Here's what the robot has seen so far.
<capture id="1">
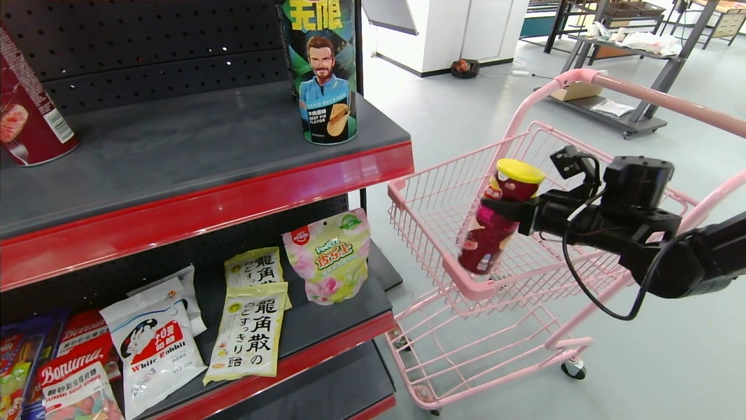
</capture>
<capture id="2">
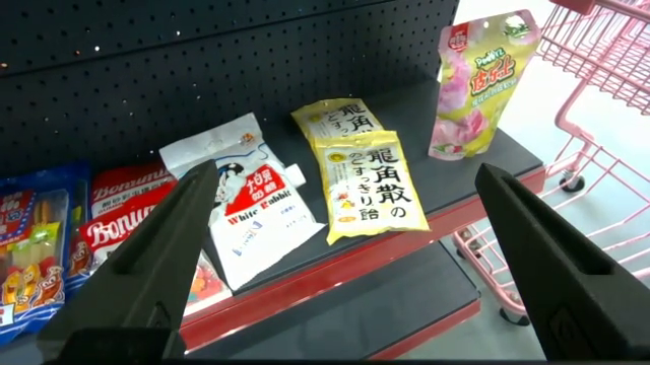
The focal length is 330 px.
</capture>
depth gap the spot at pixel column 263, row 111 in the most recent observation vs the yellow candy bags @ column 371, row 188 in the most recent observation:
4.6 inches
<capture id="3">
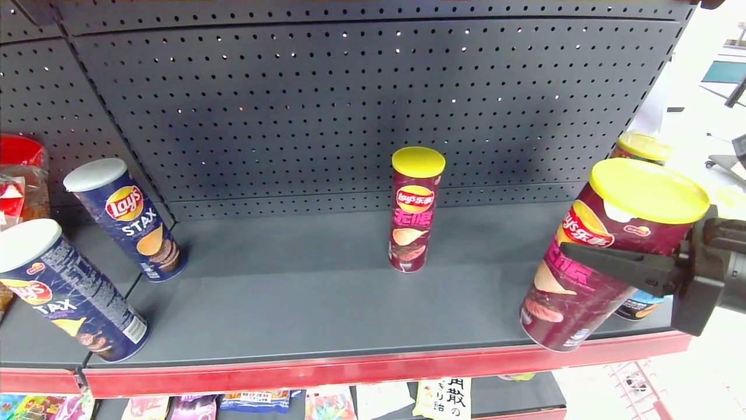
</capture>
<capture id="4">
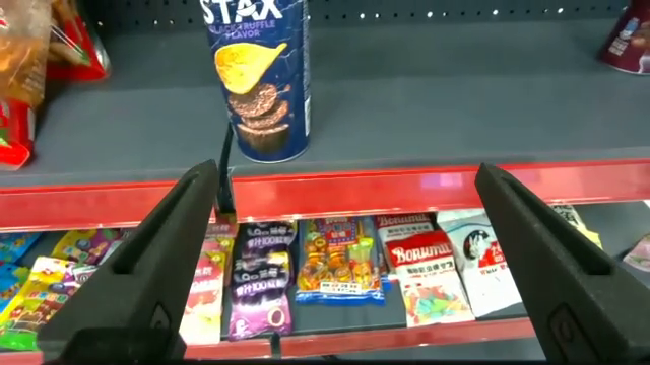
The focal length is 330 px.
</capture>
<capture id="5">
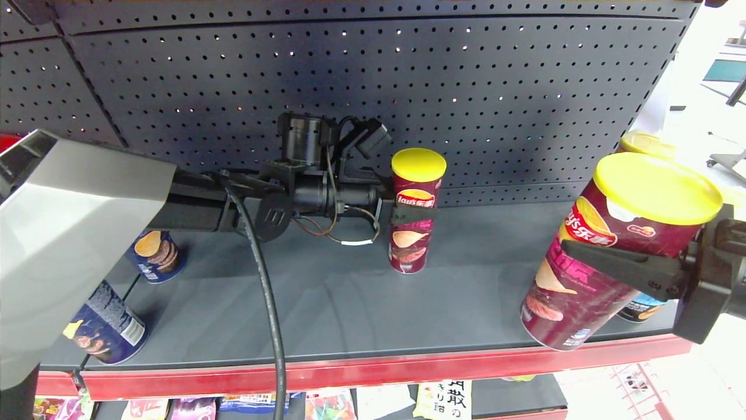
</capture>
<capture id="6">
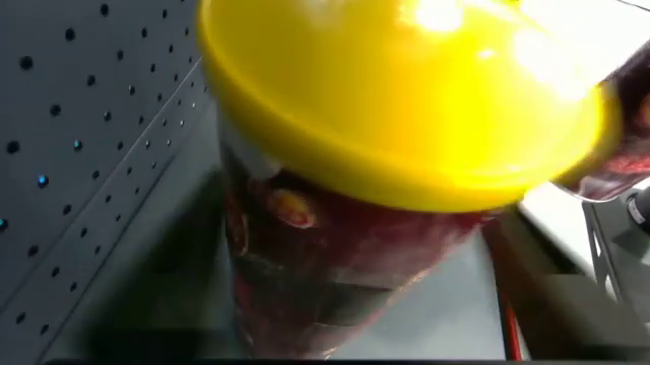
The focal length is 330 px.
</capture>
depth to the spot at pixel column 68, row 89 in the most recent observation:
6.2 inches
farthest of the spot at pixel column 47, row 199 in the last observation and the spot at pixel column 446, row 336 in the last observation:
The spot at pixel column 446, row 336 in the last observation
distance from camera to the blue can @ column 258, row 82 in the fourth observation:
8.9 inches
